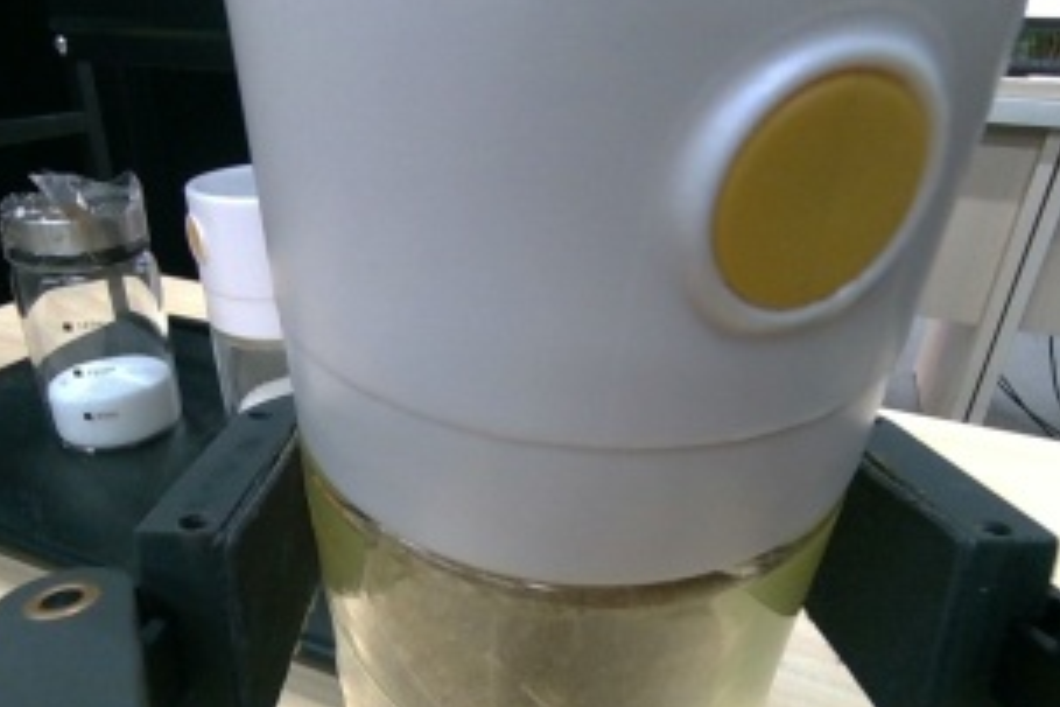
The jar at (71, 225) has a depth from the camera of 30.0 centimetres.
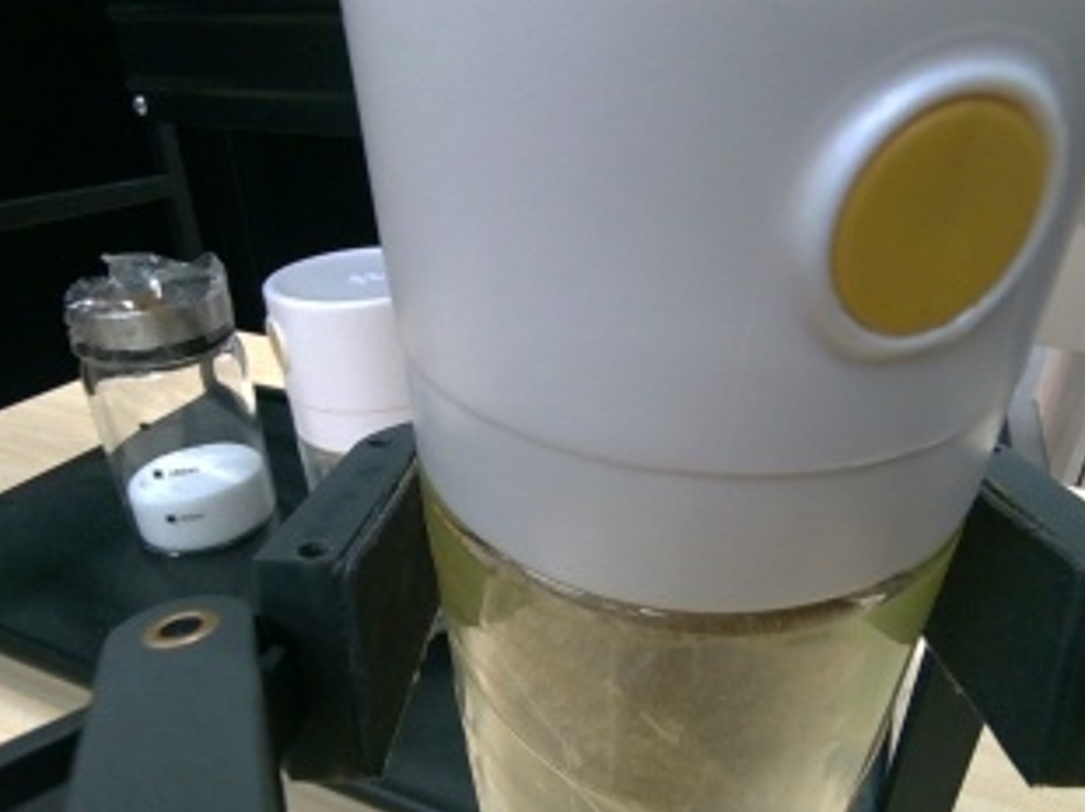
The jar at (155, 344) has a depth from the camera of 27.5 centimetres.
